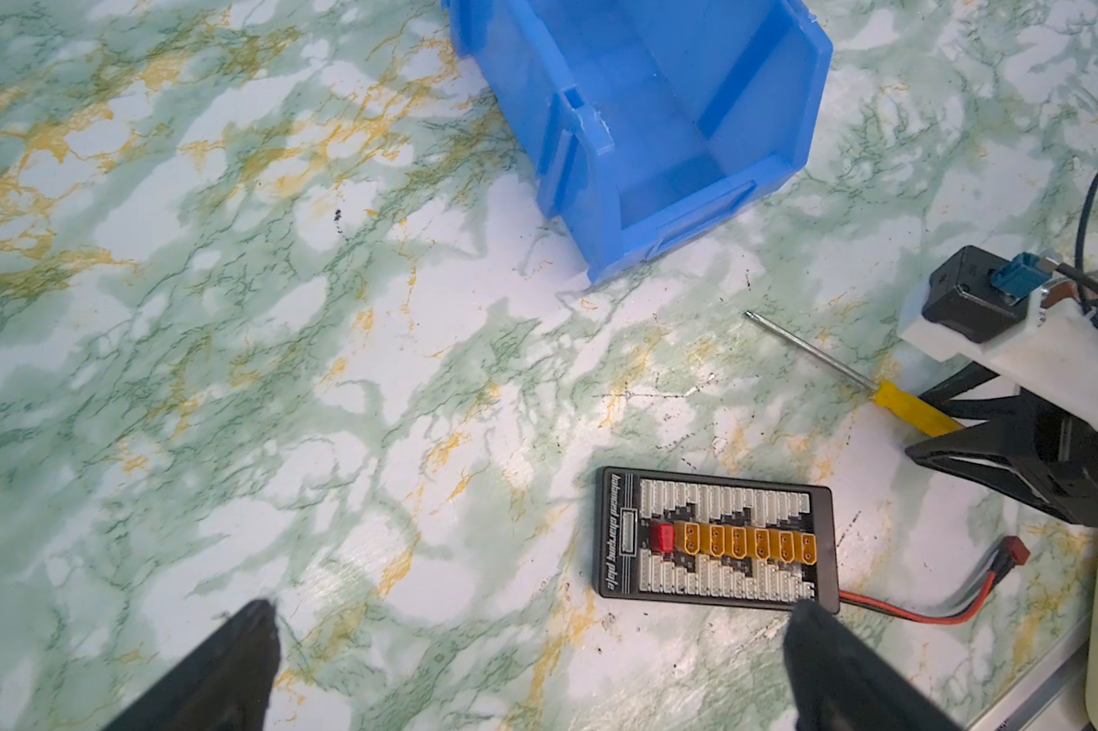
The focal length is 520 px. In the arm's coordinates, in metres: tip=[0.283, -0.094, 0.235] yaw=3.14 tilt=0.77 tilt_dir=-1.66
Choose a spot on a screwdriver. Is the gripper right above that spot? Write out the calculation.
Screwdriver: at (891, 398)
Going straight down, the gripper lands at: (486, 543)
Offset right in the picture ~ 0.262 m
Offset up in the picture ~ 0.080 m
Picture right, in the arm's axes = (cos(yaw), sin(yaw)) = (cos(3.14), sin(3.14)) = (-1.000, 0.002)
Picture up, in the arm's axes = (-sin(yaw), cos(yaw)) = (-0.002, -1.000)
Move = offset right * picture right + offset up * picture up = 0.262 * (-1.000, 0.002) + 0.080 * (-0.002, -1.000) = (-0.262, -0.079) m
Target = tip + move = (0.283, -0.094) + (-0.262, -0.079) = (0.021, -0.173) m
Distance to move = sqrt((-0.262)**2 + (-0.079)**2) = 0.274 m
Lined up (within 0.02 m)? 0.274 >= 0.02, so no
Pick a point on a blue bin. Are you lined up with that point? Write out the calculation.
Blue bin: at (643, 37)
Going straight down, the gripper lands at: (486, 543)
Offset right in the picture ~ 0.113 m
Offset up in the picture ~ 0.341 m
Picture right, in the arm's axes = (cos(yaw), sin(yaw)) = (cos(3.14), sin(3.14)) = (-1.000, 0.002)
Picture up, in the arm's axes = (-sin(yaw), cos(yaw)) = (-0.002, -1.000)
Move = offset right * picture right + offset up * picture up = 0.113 * (-1.000, 0.002) + 0.341 * (-0.002, -1.000) = (-0.114, -0.341) m
Target = tip + move = (0.283, -0.094) + (-0.114, -0.341) = (0.169, -0.435) m
Distance to move = sqrt((-0.114)**2 + (-0.341)**2) = 0.360 m
Lined up (within 0.02 m)? 0.360 >= 0.02, so no
